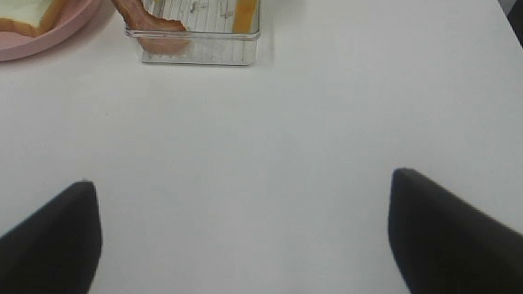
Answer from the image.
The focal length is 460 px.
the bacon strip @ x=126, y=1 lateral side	left
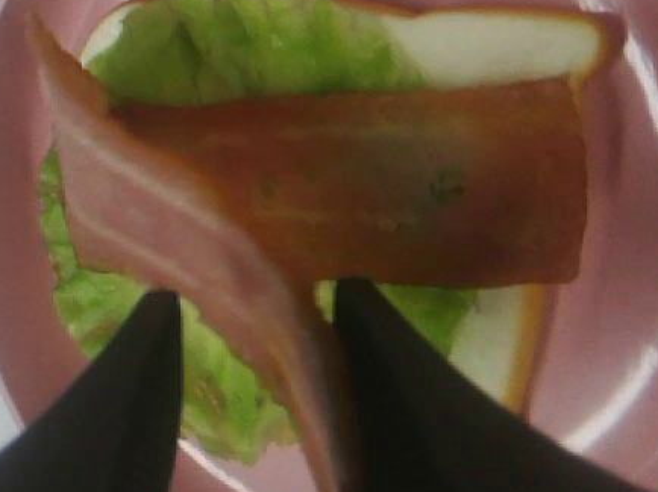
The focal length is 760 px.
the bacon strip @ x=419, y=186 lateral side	right
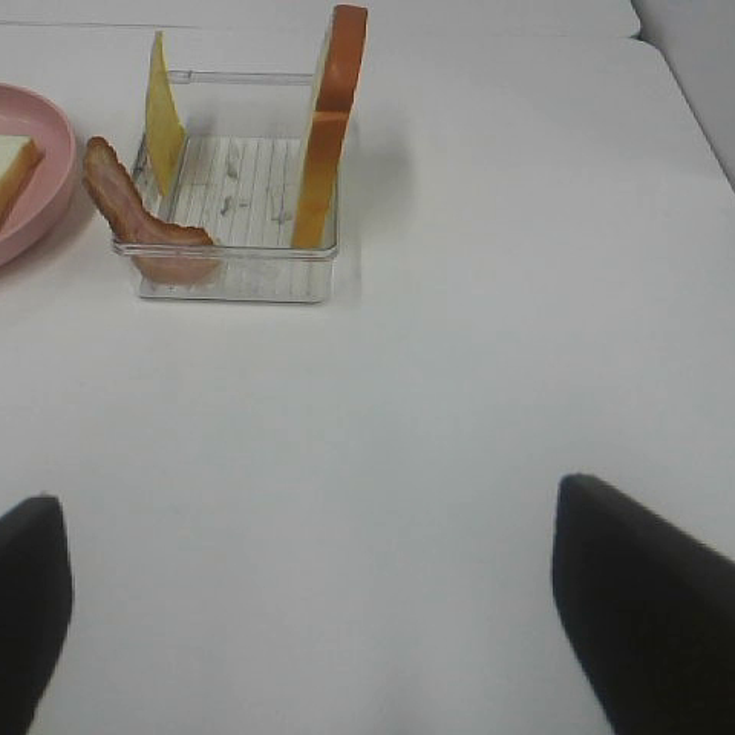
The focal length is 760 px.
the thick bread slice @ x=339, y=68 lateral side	right
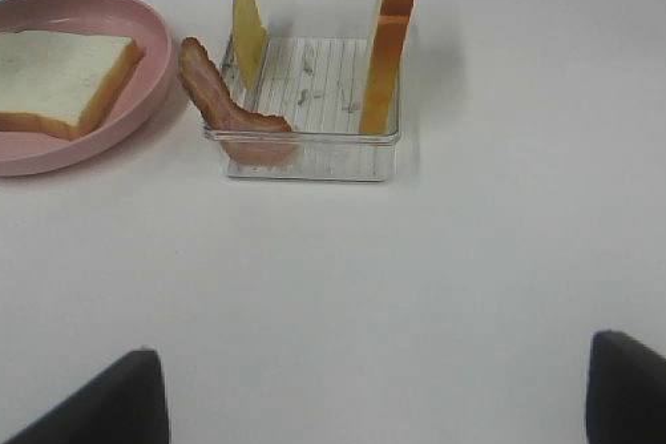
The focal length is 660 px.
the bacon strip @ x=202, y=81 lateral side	left
